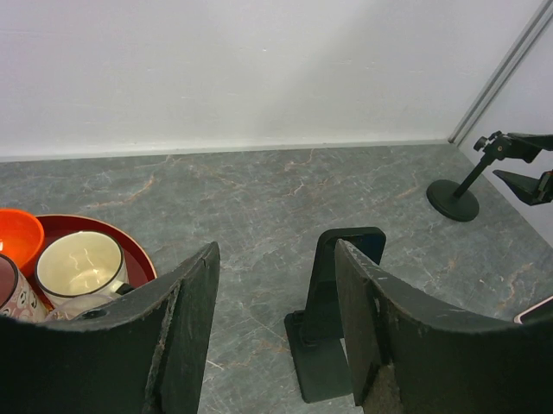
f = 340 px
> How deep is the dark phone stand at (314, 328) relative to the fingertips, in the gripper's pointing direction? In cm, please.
Close to 6.0 cm.
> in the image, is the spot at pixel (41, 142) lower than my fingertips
No.
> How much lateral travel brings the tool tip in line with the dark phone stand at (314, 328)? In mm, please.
Probably 39 mm right.
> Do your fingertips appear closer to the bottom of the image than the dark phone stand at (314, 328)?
No.
